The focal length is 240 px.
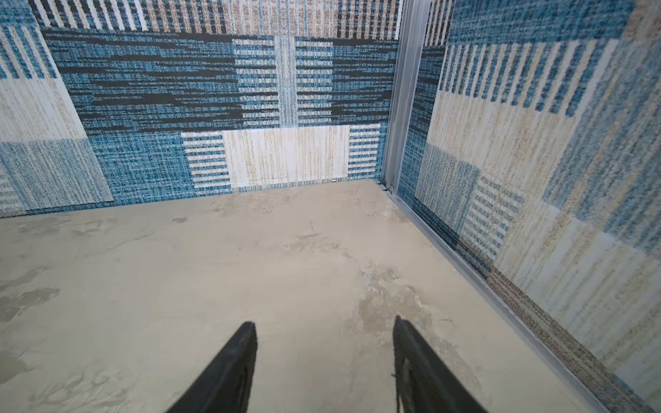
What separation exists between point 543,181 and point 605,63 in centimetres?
10.7

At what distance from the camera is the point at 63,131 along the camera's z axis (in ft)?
1.232

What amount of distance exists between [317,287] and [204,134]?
13.43 inches

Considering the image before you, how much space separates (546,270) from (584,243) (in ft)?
0.162

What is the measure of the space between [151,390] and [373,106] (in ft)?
1.665

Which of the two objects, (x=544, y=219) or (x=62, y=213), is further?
(x=62, y=213)

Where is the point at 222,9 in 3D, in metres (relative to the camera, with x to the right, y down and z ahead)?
(-0.169, -0.288, 0.361)

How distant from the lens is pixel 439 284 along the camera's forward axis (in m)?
0.295

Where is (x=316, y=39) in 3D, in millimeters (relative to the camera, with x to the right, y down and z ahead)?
(-25, -276, 414)

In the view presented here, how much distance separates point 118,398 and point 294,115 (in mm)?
425

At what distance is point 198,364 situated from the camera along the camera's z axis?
0.210 m

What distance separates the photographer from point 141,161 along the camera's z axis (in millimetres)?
425

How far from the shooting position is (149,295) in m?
0.265

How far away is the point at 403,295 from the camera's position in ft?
0.917

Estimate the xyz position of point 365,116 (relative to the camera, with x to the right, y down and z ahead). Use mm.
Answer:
(73, -178, 500)

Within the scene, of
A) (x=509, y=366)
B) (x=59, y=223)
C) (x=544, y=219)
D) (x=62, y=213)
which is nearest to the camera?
(x=509, y=366)

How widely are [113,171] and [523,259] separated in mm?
653

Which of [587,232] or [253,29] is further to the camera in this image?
[253,29]

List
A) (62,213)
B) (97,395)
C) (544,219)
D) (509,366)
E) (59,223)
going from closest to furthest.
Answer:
(97,395) → (509,366) → (544,219) → (59,223) → (62,213)

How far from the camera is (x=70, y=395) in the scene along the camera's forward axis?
0.188m

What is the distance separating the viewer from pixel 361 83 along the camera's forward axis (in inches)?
18.39

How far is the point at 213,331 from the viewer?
23.5cm

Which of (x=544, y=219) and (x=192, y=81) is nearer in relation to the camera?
(x=544, y=219)
